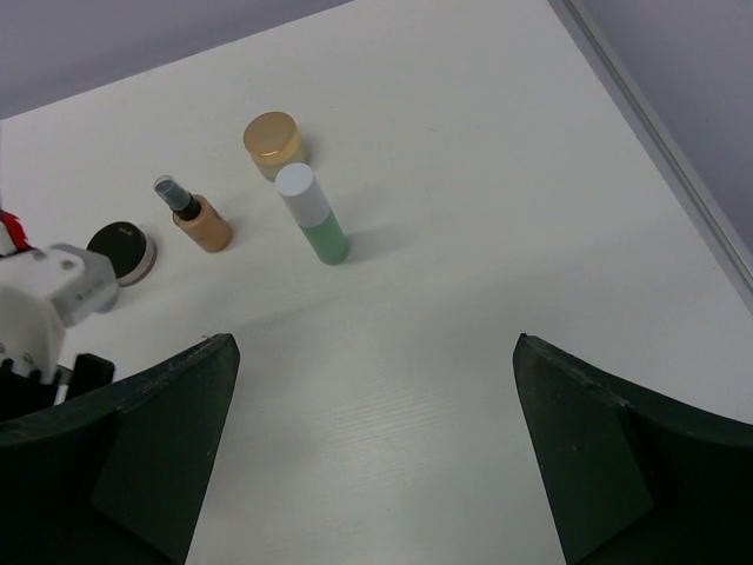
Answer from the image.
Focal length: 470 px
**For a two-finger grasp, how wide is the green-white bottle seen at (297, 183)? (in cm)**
That'd be about 2.9 cm.

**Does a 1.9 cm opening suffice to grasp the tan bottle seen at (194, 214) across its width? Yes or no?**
No.

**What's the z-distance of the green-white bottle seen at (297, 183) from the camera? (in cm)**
33.7 cm or so.

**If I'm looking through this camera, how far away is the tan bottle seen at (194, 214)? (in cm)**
The camera is 41.9 cm from the tan bottle seen at (194, 214).

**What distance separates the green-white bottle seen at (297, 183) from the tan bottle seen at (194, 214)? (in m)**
Roughly 0.134 m.

